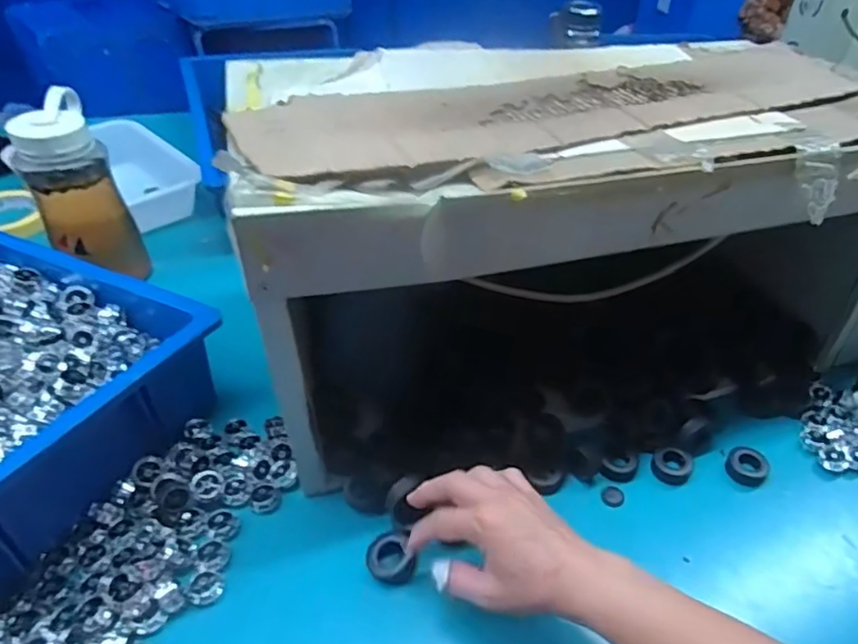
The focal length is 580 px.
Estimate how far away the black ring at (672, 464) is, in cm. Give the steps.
Endpoints: (650, 466), (693, 466)
Physical span ~ 4.0 cm
Span in pixels = 693 - 650 = 43 px
Distance = focal length * physical span / span in pixels = 580 * 4.0 / 43 = 54.0 cm
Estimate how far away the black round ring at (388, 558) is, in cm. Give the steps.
Endpoints: (392, 530), (392, 585)
Physical span ~ 4.4 cm
Span in pixels = 585 - 530 = 55 px
Distance = focal length * physical span / span in pixels = 580 * 4.4 / 55 = 46.4 cm
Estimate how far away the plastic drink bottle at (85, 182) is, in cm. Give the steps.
Endpoints: (47, 90), (147, 279)
Physical span ~ 24.1 cm
Span in pixels = sqrt((147 - 47)**2 + (279 - 90)**2) = 214 px
Distance = focal length * physical span / span in pixels = 580 * 24.1 / 214 = 65.3 cm
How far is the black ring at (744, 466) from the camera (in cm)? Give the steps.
Endpoints: (725, 466), (769, 466)
Physical span ~ 4.2 cm
Span in pixels = 769 - 725 = 44 px
Distance = focal length * physical span / span in pixels = 580 * 4.2 / 44 = 55.4 cm
